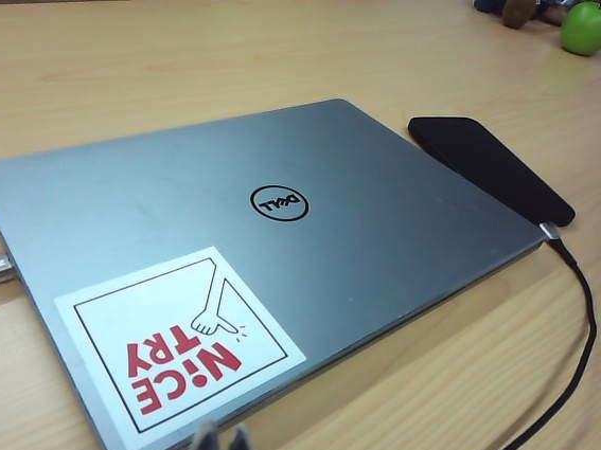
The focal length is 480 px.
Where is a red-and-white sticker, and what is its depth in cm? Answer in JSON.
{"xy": [173, 338], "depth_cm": 23.0}
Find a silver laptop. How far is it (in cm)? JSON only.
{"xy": [206, 264], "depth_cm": 27.1}
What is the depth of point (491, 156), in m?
0.45
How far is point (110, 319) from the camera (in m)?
0.23
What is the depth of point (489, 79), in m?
0.64
